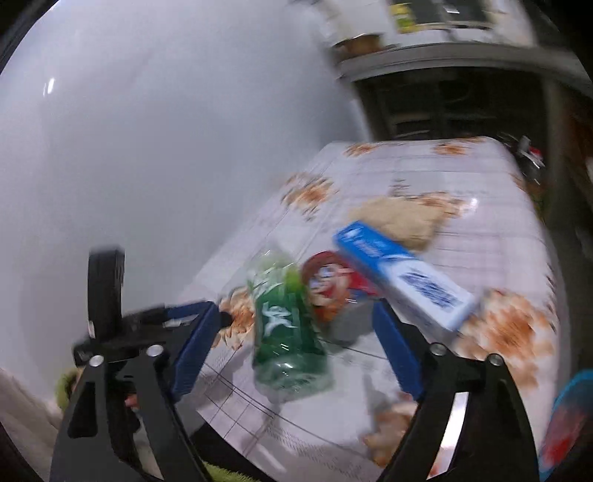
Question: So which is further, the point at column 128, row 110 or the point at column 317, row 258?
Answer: point at column 128, row 110

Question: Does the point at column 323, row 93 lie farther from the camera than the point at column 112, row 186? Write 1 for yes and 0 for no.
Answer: 1

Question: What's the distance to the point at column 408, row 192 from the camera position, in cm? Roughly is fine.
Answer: 38

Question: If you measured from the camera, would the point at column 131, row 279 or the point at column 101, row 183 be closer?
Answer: point at column 101, row 183

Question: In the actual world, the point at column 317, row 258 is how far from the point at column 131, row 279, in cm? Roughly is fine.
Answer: 34

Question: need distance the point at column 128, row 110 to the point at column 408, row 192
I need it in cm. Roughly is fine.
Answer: 56

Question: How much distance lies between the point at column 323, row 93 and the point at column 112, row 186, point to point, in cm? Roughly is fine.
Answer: 85

